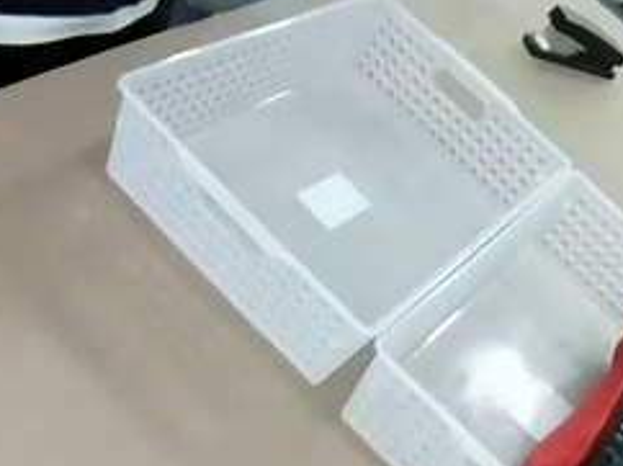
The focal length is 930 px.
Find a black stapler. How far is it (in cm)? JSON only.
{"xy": [575, 42], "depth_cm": 100.0}
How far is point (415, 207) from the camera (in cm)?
69.9
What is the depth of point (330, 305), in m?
0.50
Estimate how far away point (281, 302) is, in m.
0.53
